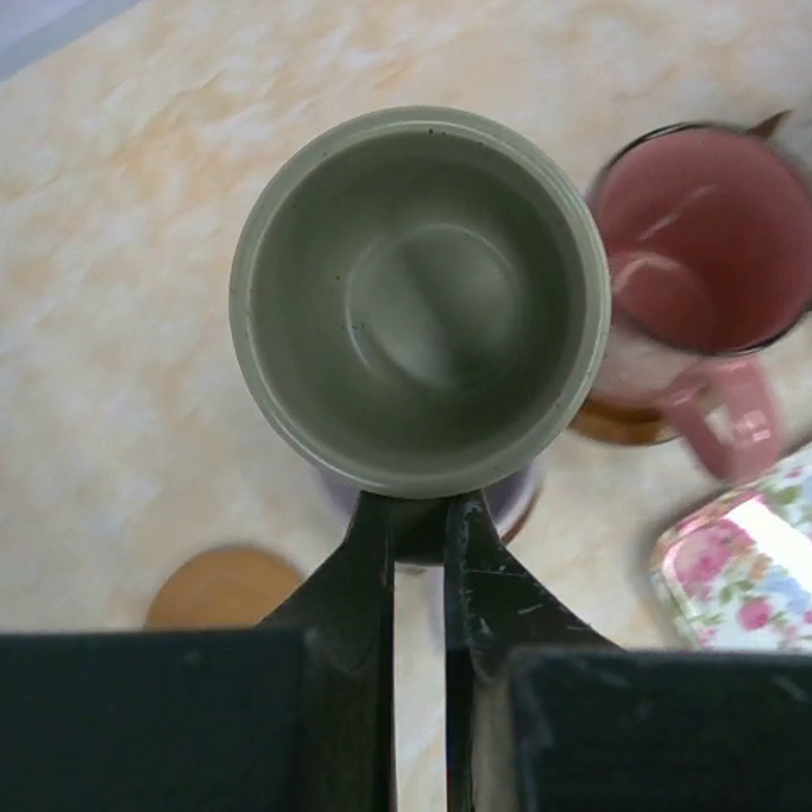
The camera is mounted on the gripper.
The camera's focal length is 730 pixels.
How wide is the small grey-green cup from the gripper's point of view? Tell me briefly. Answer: Something like 6.5 centimeters.
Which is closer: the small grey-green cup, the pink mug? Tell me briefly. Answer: Going with the small grey-green cup.
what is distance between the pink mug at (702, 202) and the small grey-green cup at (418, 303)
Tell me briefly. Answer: roughly 19.6 centimeters
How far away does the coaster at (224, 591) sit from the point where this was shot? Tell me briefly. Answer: It's roughly 36.1 centimeters from the lens.
